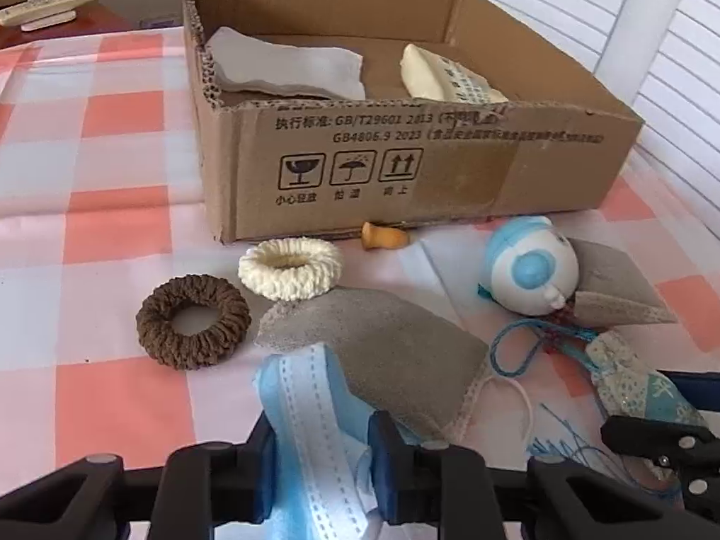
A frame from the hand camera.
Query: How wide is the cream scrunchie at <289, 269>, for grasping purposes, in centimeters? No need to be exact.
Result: Around 5 cm.
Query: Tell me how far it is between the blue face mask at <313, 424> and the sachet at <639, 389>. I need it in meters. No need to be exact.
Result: Around 0.16 m.
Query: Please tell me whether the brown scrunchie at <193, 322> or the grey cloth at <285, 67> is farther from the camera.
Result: The grey cloth.
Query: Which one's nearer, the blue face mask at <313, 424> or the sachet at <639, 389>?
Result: The blue face mask.
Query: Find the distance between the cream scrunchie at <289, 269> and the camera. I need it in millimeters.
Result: Around 227 mm.
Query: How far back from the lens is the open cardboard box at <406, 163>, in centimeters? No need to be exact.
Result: Around 24 cm.
